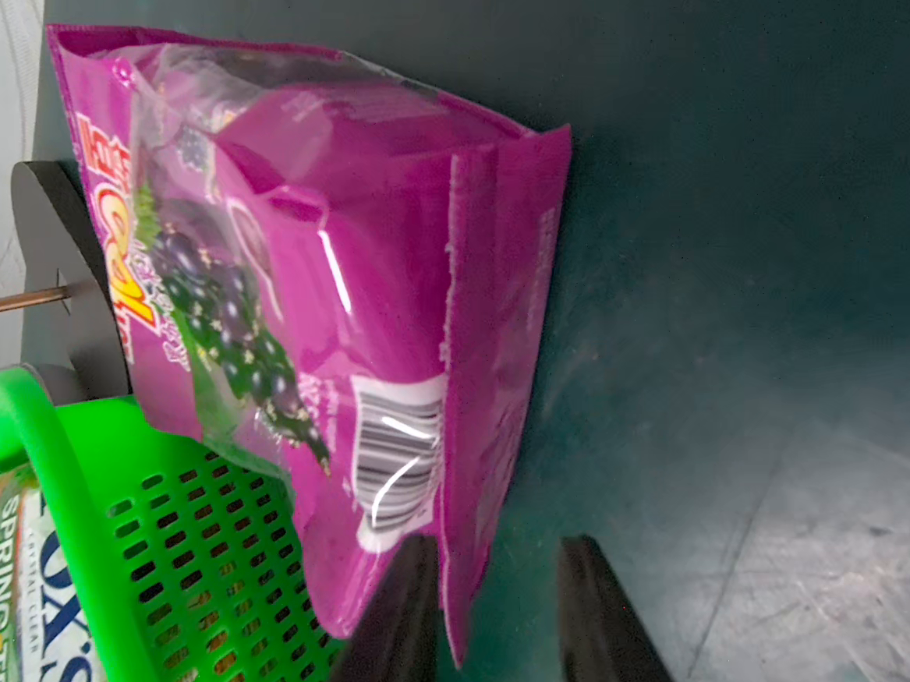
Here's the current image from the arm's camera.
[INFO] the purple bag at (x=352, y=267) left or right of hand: left
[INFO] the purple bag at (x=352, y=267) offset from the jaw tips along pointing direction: 27 mm
